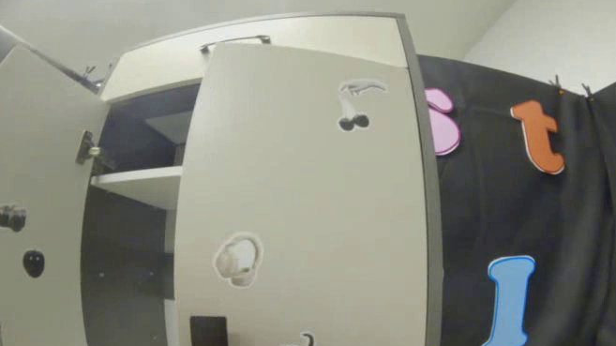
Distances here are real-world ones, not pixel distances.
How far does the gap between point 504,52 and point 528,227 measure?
1.32 m

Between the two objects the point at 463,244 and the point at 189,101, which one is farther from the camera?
the point at 463,244

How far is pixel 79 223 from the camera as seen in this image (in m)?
0.32

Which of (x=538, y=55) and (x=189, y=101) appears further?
(x=538, y=55)

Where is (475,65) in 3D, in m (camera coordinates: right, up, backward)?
(0.507, 0.421, -0.787)

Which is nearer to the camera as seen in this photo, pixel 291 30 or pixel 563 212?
pixel 291 30

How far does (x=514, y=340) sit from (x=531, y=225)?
363 mm

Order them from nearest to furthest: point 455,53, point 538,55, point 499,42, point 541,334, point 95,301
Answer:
point 95,301
point 541,334
point 538,55
point 499,42
point 455,53

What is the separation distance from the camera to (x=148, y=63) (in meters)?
0.42

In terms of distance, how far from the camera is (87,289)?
31.3 centimetres

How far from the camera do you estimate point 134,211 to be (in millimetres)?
465

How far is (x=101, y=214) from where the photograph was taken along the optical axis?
0.38m

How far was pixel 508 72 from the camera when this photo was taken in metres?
0.77

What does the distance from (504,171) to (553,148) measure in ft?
0.73

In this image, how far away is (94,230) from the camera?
35.5 centimetres

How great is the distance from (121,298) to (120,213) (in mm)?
162

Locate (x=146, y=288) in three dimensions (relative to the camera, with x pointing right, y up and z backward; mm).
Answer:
(-314, -227, -466)

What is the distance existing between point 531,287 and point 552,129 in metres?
0.54

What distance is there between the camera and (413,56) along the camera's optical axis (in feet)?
1.29

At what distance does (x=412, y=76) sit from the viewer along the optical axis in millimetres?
377

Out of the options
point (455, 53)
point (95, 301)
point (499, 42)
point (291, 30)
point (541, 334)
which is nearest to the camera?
point (95, 301)

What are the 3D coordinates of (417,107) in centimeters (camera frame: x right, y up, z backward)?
(13.6, 10.1, -35.6)

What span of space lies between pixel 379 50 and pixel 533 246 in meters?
0.66
